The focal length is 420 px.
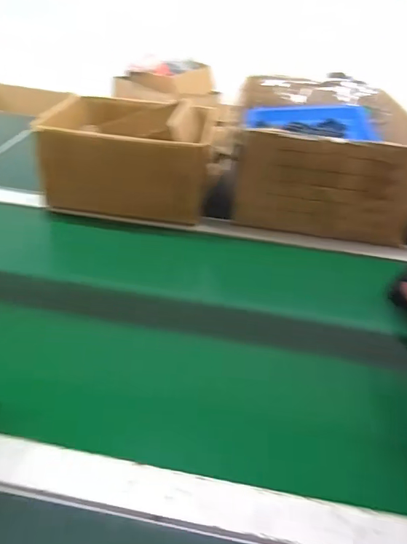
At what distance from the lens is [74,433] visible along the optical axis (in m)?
0.825

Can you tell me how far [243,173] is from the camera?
68.6 centimetres

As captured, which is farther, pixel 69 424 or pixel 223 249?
pixel 223 249

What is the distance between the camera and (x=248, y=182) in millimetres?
692

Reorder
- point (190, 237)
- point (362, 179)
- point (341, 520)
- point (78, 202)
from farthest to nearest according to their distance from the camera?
point (190, 237) → point (78, 202) → point (362, 179) → point (341, 520)

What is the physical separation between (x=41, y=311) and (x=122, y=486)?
0.493 meters

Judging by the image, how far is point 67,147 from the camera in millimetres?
677

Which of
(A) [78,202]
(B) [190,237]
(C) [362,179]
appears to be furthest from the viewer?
(B) [190,237]

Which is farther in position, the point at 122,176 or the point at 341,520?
the point at 122,176

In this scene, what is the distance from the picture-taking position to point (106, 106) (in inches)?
31.30

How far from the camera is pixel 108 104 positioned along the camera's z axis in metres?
0.797

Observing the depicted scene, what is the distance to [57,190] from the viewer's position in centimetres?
72.5

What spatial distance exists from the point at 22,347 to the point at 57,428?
0.547ft

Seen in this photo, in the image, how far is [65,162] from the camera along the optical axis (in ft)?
2.280

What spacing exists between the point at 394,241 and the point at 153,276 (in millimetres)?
476

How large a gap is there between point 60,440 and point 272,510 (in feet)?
1.822

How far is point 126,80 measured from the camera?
2.002m

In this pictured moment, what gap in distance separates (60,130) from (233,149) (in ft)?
0.915

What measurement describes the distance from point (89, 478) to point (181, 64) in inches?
70.97

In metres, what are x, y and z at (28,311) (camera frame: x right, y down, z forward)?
(-0.328, 0.070, 0.793)

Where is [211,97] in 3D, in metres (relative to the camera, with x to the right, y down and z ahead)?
(0.035, -0.792, 1.855)

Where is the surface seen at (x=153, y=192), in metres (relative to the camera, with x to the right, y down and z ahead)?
(-0.088, -0.140, 0.722)

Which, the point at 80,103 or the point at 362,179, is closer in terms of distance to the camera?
the point at 362,179
